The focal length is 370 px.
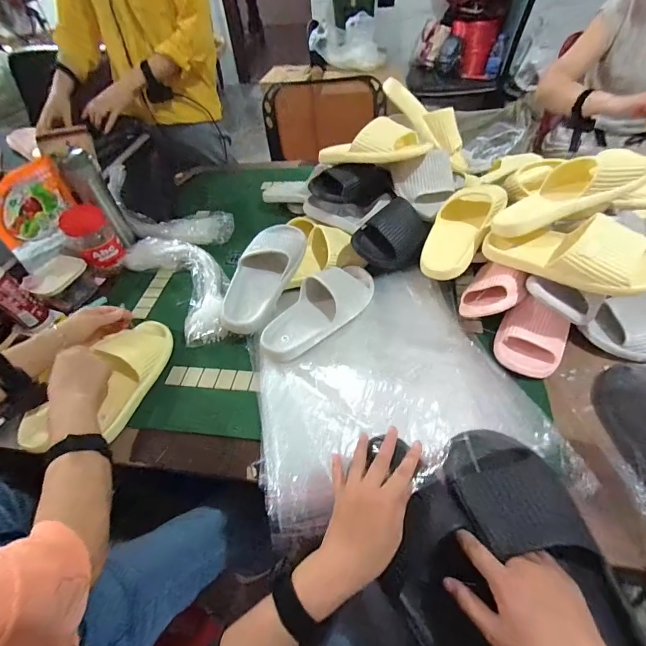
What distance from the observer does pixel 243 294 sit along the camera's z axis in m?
0.685

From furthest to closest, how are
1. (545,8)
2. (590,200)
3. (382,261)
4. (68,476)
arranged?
(545,8), (382,261), (590,200), (68,476)

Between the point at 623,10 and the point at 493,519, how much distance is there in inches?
50.56

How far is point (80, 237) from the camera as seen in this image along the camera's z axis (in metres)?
0.805

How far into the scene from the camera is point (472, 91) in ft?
6.333

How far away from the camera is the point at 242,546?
66.8 cm

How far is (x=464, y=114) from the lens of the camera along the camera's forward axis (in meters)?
1.317

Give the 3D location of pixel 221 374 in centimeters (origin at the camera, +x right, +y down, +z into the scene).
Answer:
(-17.4, 9.0, 63.2)

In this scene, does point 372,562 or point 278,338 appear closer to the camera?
point 372,562

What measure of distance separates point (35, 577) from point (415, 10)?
2.566 metres

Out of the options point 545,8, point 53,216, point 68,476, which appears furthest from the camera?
point 545,8

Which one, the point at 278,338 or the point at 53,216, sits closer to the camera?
the point at 278,338

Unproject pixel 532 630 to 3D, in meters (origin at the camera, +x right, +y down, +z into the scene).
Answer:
(0.163, 0.240, 0.273)

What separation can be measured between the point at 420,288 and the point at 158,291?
550 millimetres

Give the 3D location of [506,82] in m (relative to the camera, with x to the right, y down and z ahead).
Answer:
(0.917, -1.192, 1.852)

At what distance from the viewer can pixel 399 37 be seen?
2041 mm

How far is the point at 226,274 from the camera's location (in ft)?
2.669

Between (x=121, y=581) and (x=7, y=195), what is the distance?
0.694 meters

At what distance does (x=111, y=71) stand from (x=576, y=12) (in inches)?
79.23

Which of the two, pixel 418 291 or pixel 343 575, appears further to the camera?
pixel 418 291

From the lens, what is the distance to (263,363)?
0.616 metres

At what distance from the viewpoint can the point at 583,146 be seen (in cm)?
110.0

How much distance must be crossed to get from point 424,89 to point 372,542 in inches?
89.72
